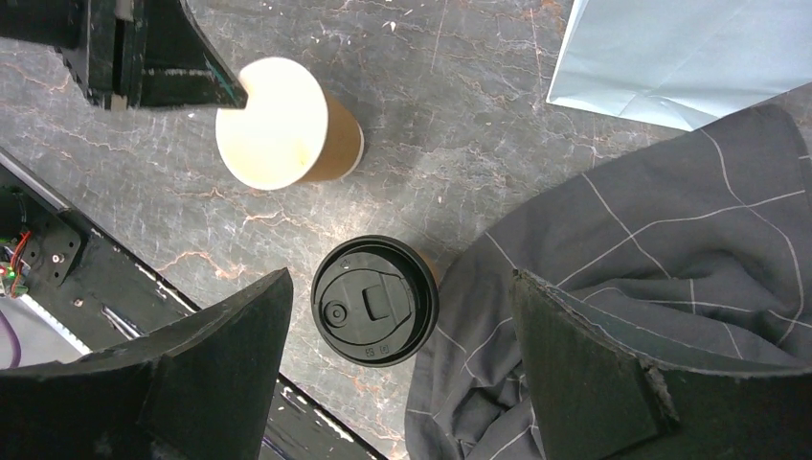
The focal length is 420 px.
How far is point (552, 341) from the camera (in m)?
0.11
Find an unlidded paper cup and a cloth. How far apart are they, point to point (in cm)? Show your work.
Unlidded paper cup: at (291, 139), depth: about 30.1 cm
Cloth: at (669, 235), depth: about 30.7 cm
Offset across the image: about 28.9 cm
Depth offset = 30.7 - 30.1 = 0.6 cm
Distance = sqrt(offset across the image^2 + depth offset^2) = sqrt(28.9^2 + 0.6^2) = 28.9 cm
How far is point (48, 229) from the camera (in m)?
0.46
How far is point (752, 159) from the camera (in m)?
0.29
